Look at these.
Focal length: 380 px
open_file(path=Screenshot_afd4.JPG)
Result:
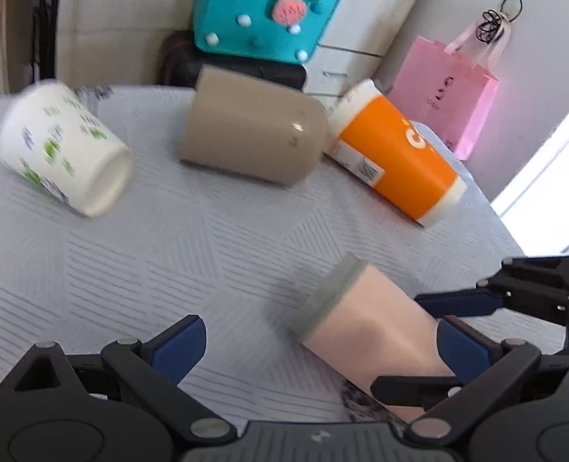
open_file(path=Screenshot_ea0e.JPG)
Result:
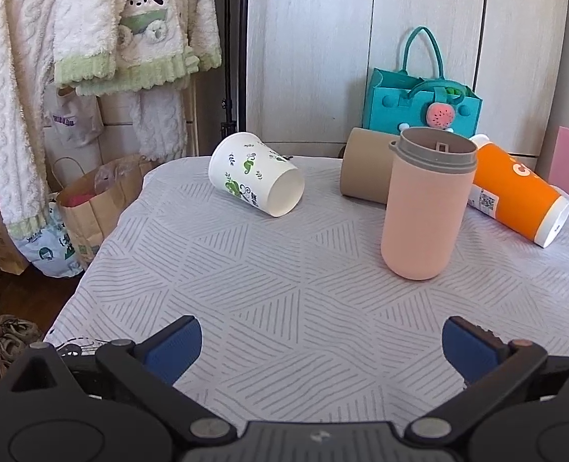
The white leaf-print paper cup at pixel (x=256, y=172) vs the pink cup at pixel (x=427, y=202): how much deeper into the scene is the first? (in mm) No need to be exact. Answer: 101 mm.
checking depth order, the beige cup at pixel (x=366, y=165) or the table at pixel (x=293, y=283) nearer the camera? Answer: The table.
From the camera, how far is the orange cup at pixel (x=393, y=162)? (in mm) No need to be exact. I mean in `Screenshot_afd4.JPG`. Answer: 316 mm.
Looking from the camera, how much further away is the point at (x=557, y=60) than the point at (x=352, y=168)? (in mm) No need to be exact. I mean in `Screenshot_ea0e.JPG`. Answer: 561 mm.
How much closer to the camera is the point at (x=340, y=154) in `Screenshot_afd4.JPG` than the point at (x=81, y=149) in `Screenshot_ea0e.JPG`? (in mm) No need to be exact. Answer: 860 mm.
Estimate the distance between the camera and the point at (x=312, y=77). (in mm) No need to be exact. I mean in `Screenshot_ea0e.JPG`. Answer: 998 mm.
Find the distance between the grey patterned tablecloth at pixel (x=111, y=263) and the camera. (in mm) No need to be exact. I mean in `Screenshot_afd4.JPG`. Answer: 218 mm.
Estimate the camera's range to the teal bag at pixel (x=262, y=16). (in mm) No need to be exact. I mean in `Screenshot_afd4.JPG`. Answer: 711 mm.
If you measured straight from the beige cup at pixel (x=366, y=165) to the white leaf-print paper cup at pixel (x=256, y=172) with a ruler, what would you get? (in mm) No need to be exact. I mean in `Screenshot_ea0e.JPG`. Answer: 112 mm.
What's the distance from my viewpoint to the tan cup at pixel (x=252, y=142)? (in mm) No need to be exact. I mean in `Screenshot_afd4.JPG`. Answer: 266 mm.
